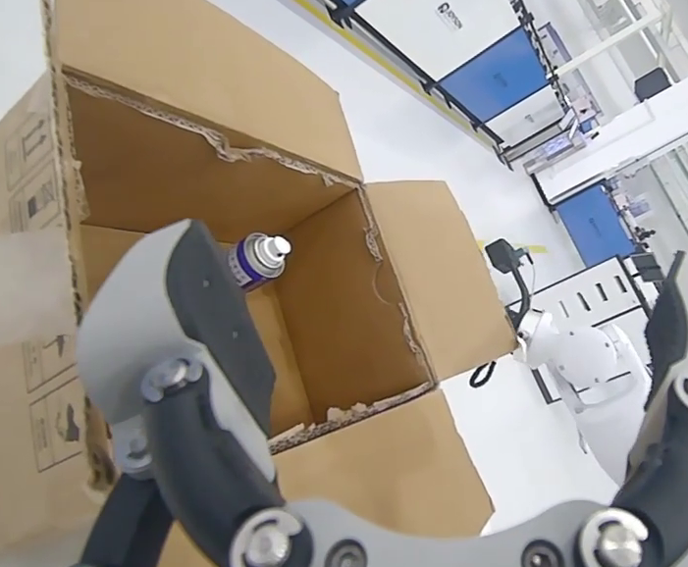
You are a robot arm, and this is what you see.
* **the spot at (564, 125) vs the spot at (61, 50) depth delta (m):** 4.53
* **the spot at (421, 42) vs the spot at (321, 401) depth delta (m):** 2.84
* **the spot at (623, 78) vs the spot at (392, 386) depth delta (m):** 4.91
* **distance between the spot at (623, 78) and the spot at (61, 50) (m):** 6.88
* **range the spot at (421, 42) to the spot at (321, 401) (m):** 3.50
